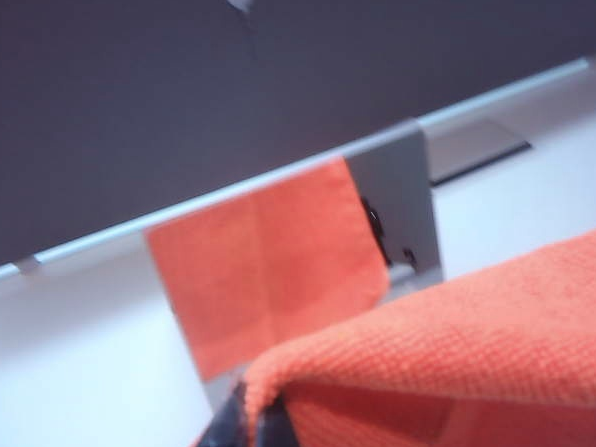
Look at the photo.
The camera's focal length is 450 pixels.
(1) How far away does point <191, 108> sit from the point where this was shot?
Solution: 20.3 inches.
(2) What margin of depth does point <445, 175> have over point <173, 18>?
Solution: 6.6 inches.
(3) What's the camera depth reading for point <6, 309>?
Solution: 19.8 inches.
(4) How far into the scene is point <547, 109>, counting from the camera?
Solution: 29.1 inches.
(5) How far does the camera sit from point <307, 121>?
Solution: 23.7 inches.
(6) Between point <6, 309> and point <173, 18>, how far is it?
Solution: 14.2 inches.
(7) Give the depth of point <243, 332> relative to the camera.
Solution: 10.9 inches.
